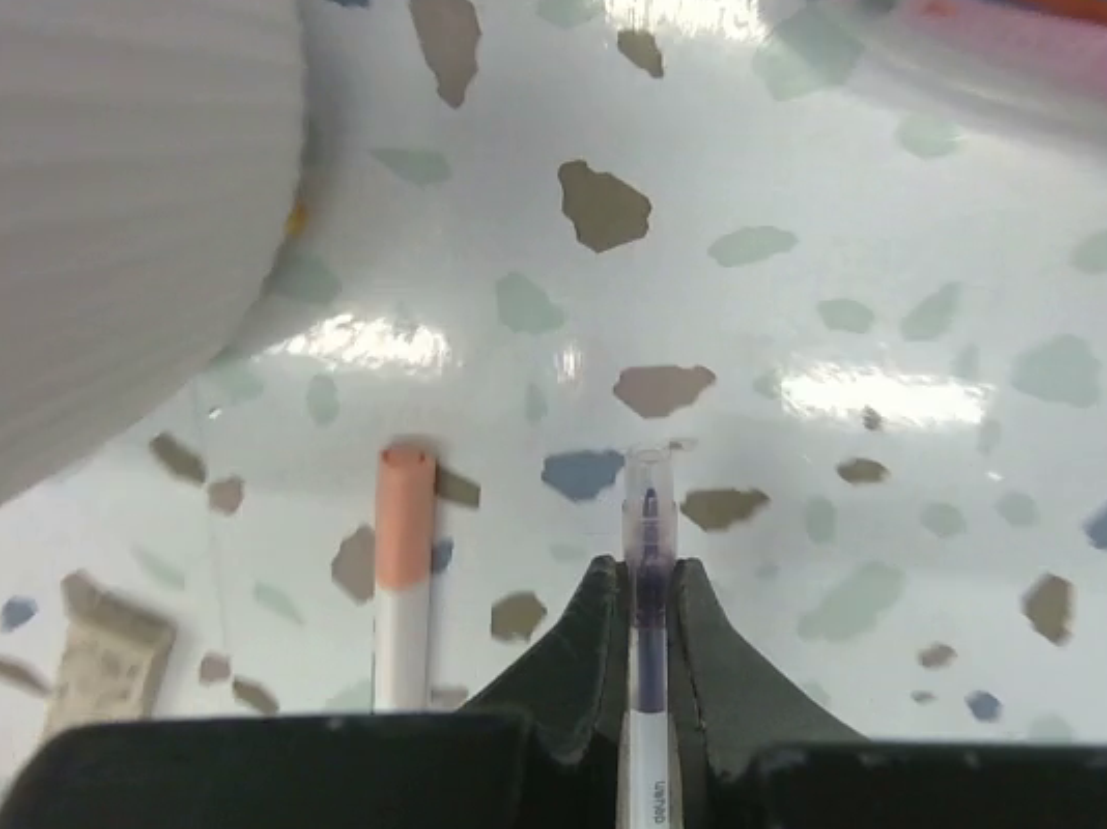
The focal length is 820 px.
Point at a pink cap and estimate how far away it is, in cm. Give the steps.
Location: (407, 471)
Edges: (400, 590), (408, 445)
Size in the image = sqrt((408 - 400)^2 + (590 - 445)^2) = 145 px
Actual size ≈ 3.4 cm
Depth = focal length * actual size / size in the image = 820 * 3.4 / 145 = 19.2 cm
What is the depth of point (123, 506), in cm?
18.8
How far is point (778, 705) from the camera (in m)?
0.083
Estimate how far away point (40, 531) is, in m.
0.192
